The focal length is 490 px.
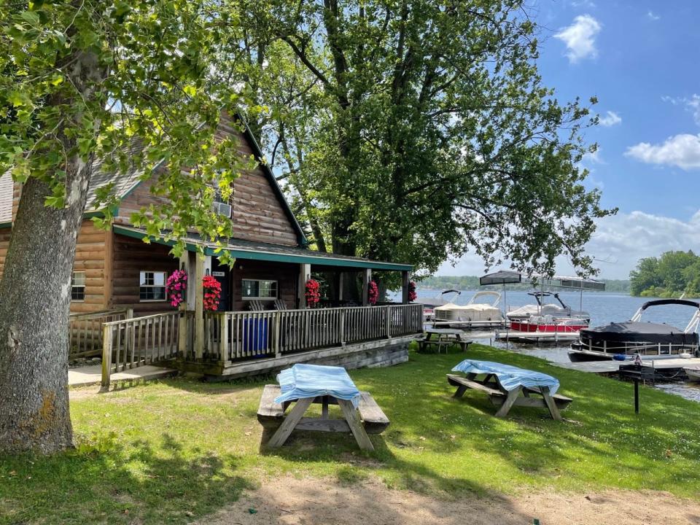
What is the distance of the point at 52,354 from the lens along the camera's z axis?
5.41 meters

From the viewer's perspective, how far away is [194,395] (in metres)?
9.02

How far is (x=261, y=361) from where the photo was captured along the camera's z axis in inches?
440

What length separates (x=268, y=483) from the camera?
5250 millimetres

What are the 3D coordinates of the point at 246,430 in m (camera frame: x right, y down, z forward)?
(-1.52, 2.46, 7.14)

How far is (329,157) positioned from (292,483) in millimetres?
16150

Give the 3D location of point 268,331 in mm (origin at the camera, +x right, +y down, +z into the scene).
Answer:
(-1946, 1650, 11656)

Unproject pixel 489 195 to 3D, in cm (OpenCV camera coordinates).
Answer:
(593, -283, 2067)

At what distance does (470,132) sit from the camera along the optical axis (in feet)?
65.7

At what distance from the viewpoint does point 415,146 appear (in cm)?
1909

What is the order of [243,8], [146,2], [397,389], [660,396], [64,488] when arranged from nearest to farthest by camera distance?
1. [64,488]
2. [146,2]
3. [397,389]
4. [660,396]
5. [243,8]

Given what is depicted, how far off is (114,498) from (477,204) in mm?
19118

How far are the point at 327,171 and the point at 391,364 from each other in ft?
27.2

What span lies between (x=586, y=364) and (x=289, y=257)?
1566cm

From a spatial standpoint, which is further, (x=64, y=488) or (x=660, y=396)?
(x=660, y=396)

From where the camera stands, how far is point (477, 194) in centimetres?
2070

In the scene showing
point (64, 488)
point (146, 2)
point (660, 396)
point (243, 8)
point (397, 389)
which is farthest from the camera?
point (243, 8)

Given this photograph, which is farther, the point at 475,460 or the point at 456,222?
the point at 456,222

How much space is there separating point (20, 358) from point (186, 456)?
213cm

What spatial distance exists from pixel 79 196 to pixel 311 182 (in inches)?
648

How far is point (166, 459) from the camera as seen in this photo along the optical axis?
567cm

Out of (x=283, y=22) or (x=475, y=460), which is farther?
(x=283, y=22)

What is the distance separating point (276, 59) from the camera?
25.8 metres
